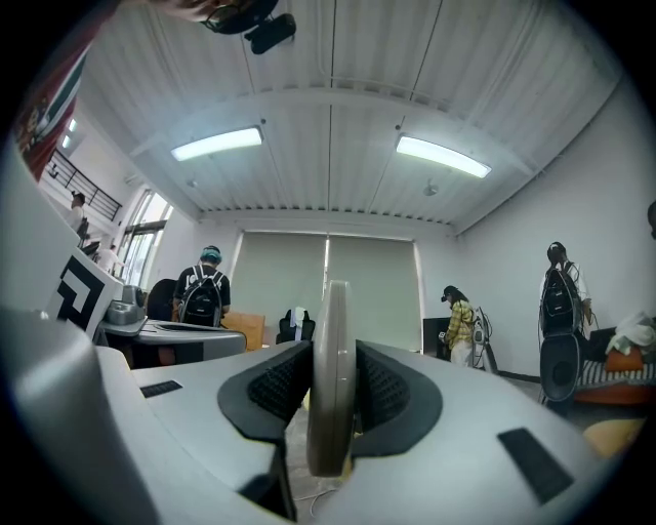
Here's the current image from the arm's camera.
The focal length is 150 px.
Work out how far pixel (321,289) is from pixel (276,238).
(1) 5.0 ft (2) 9.3 ft

(1)

How far is pixel (359,192) from where the picture was taken?
(1) 15.6 ft (2) 28.3 ft (3) 8.5 ft

(3)

How far apart are pixel (294,304) and pixel (359,192) in real space, point to point?
(1) 4.6 ft (2) 8.0 ft

(2)

Pixel (276,238) is how far from the camera?
(1) 5.7 ft (2) 11.0 ft (3) 21.3 ft

(2)

What's the range from the camera to pixel (321,289)?
(1) 6.7 ft (2) 4.5 ft (3) 15.0 ft (4) 10.1 ft

(4)

depth from camera for pixel (294,304)
(1) 9.7 ft (2) 6.5 ft

(1)

Tell me the distance from the viewpoint to pixel (390,207).
(1) 1.3 ft (2) 5.0 ft (3) 2.5 ft (4) 9.7 ft

(4)

Give the depth of pixel (415,254) relative to the camera.
(1) 6.2 ft (2) 10.9 ft

(2)

